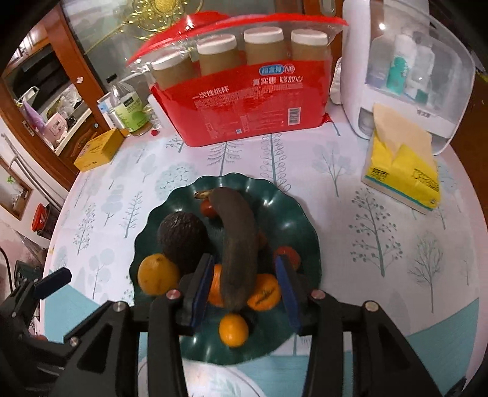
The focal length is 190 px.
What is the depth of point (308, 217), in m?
0.23
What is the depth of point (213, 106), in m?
0.25
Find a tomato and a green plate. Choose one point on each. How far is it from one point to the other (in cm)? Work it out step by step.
Tomato: at (207, 210), depth ≈ 23.4 cm
Green plate: at (283, 222), depth ≈ 22.2 cm
Offset across the image ≈ 9.6 cm
Depth offset = 23.4 − 22.2 = 1.2 cm
Straight-line distance = √(offset across the image² + depth offset²) = √(9.6² + 1.2²) = 9.7 cm
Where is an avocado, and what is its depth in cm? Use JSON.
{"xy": [182, 233], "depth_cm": 18.7}
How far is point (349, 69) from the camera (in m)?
0.21
